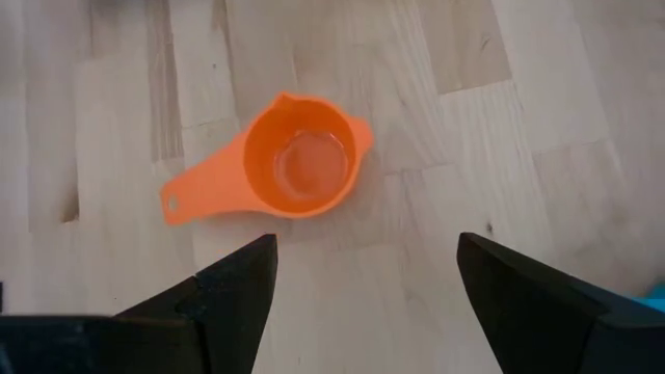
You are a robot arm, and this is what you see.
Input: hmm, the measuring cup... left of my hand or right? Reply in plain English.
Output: Left, no doubt.
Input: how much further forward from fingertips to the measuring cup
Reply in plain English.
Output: Approx. 12.4 cm.
